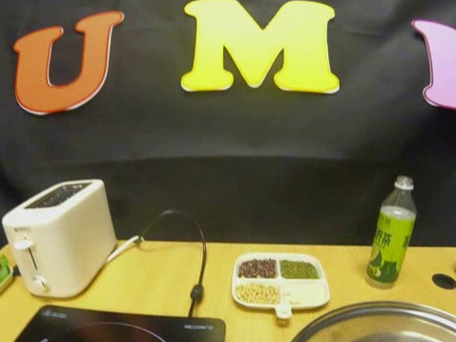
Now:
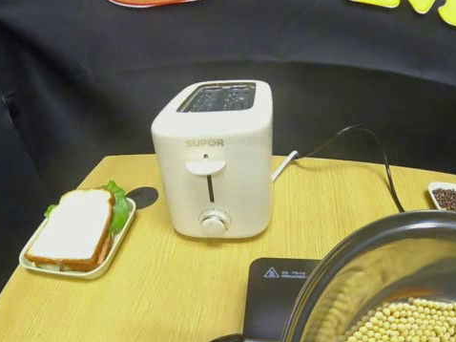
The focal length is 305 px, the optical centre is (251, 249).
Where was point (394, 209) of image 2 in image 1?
[195, 279]
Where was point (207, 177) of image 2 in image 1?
[29, 252]
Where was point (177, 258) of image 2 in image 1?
[22, 306]
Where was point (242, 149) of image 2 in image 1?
[43, 234]
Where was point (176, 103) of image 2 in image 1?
[33, 200]
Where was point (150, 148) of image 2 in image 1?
hidden
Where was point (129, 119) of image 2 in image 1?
hidden
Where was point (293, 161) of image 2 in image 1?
[135, 245]
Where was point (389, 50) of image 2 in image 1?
[220, 136]
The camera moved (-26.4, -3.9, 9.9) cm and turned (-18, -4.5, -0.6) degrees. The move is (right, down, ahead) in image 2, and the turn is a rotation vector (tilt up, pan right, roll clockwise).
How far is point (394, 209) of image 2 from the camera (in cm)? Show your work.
Same point in image 1: (195, 279)
Lens distortion: too large to triangulate
Depth by eye ≈ 40.8 cm
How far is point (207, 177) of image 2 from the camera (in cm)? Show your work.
Same point in image 1: (29, 252)
Lens distortion: too large to triangulate
Depth by eye ≈ 28.5 cm
